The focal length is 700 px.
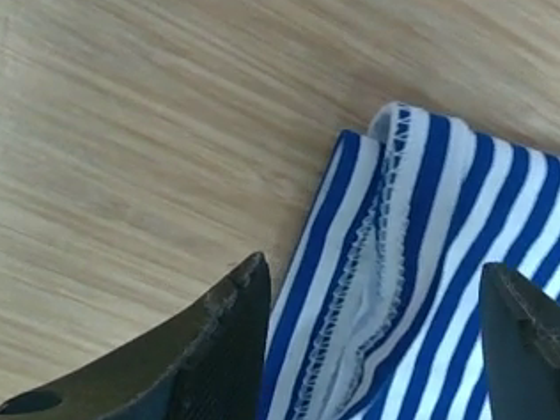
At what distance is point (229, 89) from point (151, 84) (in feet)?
0.055

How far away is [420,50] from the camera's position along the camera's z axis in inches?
6.30

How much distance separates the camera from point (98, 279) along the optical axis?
17.3cm

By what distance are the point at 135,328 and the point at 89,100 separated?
56 millimetres

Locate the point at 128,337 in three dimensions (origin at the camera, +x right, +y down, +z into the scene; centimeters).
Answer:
(-3.6, 3.1, 17.8)

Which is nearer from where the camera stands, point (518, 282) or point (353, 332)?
point (518, 282)

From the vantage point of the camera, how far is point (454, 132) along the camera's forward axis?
14.9 centimetres

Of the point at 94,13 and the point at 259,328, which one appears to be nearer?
the point at 259,328

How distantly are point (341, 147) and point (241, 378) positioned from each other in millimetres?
64

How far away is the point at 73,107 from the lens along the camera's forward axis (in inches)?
6.33

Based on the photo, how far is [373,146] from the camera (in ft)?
0.510

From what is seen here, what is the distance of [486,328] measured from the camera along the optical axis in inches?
4.92

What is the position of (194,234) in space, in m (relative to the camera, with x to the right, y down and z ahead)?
(-0.020, 0.006, 0.171)

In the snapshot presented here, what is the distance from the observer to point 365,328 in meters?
0.162

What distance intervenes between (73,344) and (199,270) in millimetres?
35

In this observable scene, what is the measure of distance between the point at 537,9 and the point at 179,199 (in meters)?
0.096

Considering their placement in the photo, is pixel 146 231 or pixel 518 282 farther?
pixel 146 231

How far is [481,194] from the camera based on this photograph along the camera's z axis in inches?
6.18

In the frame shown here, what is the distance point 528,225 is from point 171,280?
88 millimetres

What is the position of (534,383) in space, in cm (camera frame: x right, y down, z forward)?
(3.3, 2.3, 8.8)

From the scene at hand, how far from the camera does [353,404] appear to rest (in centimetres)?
16.2
